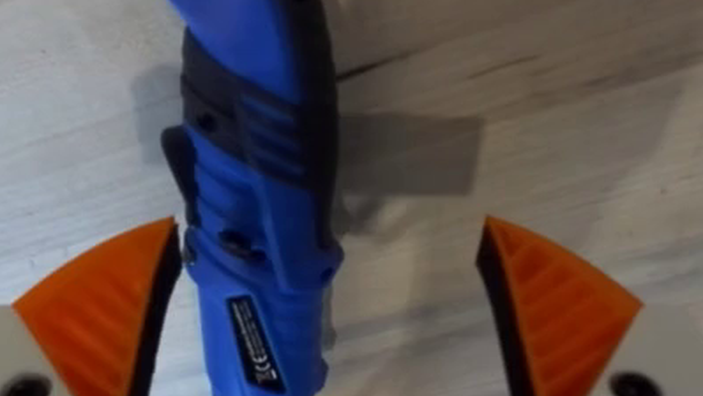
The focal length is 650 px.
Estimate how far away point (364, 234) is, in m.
0.265
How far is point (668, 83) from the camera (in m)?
0.227
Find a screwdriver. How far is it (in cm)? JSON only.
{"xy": [251, 186], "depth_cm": 20.9}
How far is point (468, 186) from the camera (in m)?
0.251
